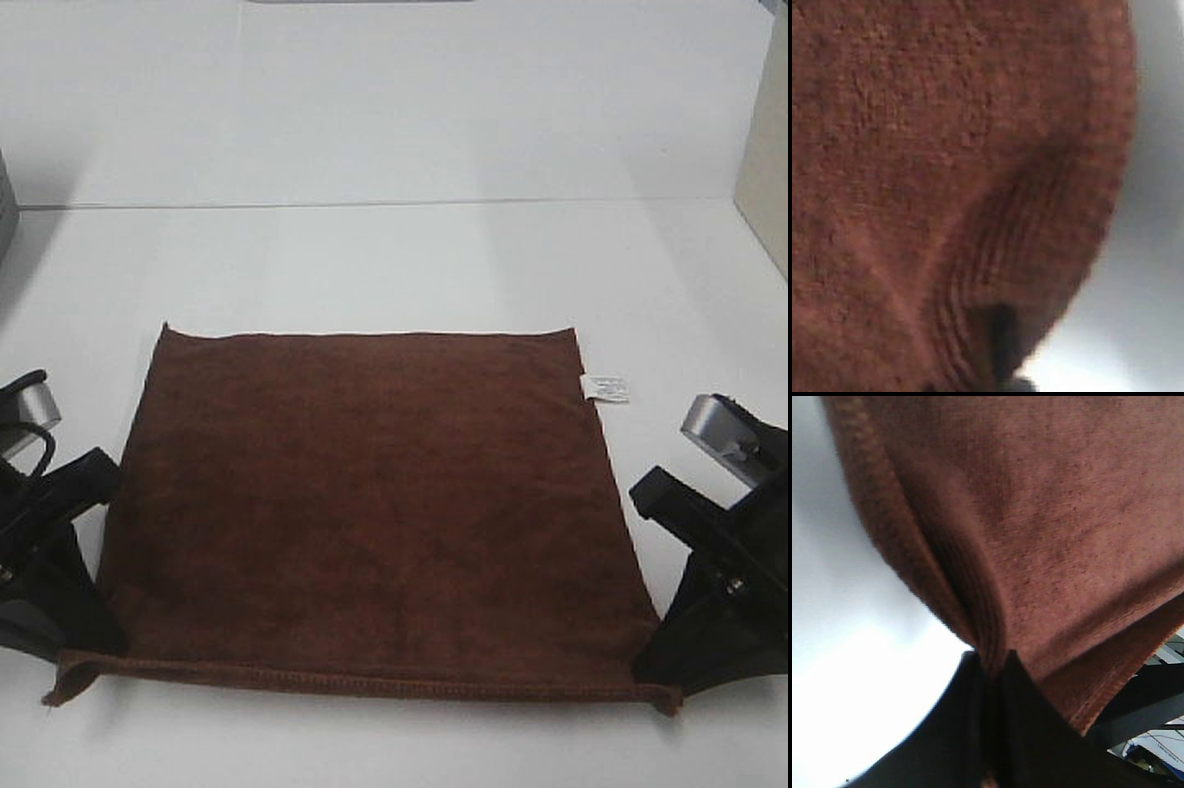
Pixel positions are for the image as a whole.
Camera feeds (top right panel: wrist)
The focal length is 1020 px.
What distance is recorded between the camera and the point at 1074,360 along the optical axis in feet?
0.49

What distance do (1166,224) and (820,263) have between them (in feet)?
0.20

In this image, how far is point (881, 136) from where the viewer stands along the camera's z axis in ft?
0.45

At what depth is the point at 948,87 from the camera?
5.01 inches

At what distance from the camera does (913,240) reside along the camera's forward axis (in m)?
0.14

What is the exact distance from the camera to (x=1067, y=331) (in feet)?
0.48

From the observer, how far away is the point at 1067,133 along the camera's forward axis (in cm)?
12.0

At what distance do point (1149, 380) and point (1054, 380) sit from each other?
0.064 feet

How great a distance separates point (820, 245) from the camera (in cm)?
15.5

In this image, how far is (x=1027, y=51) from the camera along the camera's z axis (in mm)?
119

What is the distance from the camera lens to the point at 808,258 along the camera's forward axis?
15.8cm

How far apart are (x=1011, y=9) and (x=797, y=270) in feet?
0.21

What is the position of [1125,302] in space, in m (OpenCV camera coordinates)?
(0.018, 0.014, 0.133)

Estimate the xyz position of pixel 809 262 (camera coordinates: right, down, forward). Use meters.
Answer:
(-0.028, 0.010, 0.158)

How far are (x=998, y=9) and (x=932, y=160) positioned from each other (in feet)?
0.08

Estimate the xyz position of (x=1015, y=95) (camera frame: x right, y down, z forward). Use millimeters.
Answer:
(3, -12, 122)

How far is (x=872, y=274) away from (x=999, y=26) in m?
0.05
